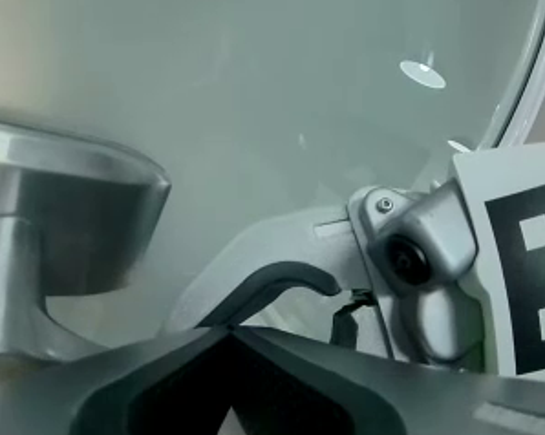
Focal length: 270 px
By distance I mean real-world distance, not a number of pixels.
**How far is the point at (299, 386) to the point at (472, 271)?**
approx 2.8 inches

**Distance of the point at (417, 295) from the lens?**
3.8 inches, roughly.

**What distance separates the point at (450, 254) from the camera?**
About 3.4 inches.

